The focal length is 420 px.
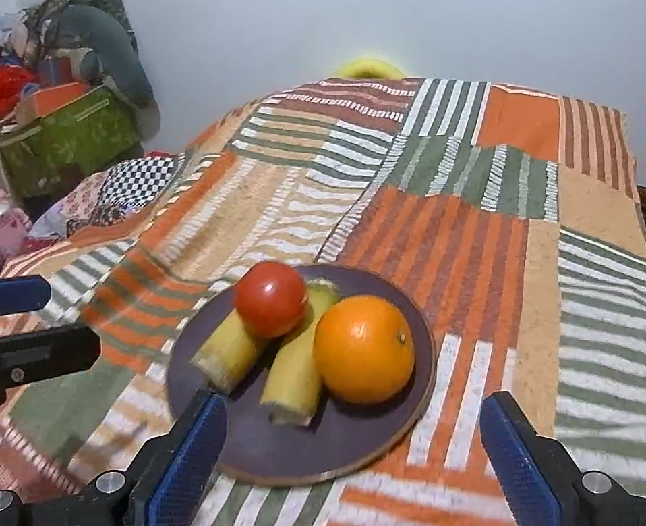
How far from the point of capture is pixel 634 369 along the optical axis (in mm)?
248

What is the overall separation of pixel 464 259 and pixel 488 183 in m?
0.128

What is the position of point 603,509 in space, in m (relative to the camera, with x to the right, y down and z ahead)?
(0.052, 0.045, 0.055)

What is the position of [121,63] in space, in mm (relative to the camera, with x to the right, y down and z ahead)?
(-775, -769, 1327)

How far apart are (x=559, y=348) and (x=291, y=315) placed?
0.200 meters

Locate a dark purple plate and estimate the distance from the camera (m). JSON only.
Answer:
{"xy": [296, 455], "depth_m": 0.237}

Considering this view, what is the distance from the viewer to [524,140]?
1.623ft

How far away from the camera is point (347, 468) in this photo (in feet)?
0.716

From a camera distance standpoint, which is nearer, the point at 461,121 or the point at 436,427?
the point at 436,427

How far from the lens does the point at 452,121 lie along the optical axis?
1.748ft

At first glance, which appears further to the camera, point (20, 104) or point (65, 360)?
point (20, 104)

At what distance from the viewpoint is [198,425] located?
0.299 feet

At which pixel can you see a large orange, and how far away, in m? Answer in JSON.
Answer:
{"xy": [365, 350], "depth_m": 0.237}

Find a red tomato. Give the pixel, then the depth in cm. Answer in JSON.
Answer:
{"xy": [270, 298], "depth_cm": 26.3}

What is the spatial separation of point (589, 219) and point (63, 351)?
0.489 meters

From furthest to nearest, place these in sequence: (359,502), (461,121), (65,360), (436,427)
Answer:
1. (461,121)
2. (436,427)
3. (359,502)
4. (65,360)

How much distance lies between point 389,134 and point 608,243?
0.308 m

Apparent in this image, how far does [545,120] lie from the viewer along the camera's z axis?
51.6 centimetres

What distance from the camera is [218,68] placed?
1386mm

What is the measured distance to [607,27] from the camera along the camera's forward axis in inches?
34.87
